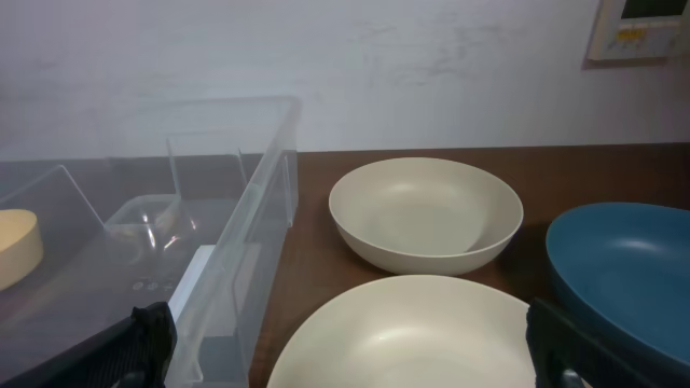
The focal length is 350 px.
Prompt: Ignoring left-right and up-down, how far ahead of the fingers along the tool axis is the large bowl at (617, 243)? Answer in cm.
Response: approx. 22.8 centimetres

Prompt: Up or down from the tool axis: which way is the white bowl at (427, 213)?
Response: down

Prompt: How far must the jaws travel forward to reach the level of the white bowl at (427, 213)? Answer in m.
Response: approx. 0.313 metres

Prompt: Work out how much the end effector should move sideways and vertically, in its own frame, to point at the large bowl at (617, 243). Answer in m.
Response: right by 0.277 metres, down by 0.121 metres

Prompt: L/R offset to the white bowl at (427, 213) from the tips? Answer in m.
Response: right by 0.104 metres

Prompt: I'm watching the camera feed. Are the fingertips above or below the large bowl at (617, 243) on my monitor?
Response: below

